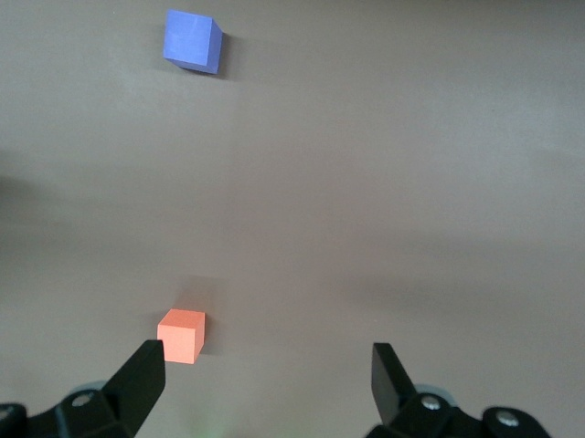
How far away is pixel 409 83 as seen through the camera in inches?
20.78

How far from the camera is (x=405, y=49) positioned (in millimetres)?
518

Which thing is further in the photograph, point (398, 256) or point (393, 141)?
point (398, 256)

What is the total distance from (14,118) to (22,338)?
1.253 feet

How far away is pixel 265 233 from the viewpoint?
57.9 centimetres

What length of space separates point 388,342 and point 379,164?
1.016 ft

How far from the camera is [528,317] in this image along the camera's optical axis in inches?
23.76

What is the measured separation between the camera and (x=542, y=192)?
559 millimetres

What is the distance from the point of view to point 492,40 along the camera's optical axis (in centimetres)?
51.4

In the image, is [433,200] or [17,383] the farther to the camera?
[17,383]

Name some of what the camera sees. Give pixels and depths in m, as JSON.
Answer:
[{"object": "orange block", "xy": [181, 335], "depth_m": 0.557}, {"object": "purple block", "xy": [193, 41], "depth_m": 0.465}]

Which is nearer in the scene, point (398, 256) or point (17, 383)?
point (398, 256)

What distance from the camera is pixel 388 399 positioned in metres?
0.12

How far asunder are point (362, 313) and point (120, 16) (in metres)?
0.60

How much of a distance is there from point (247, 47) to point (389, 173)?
0.944 ft

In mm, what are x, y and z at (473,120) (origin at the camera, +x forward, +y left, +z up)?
(537, -274, 153)

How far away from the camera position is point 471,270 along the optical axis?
58.7cm

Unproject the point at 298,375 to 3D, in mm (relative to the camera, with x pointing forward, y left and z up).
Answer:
(633, -6, -279)
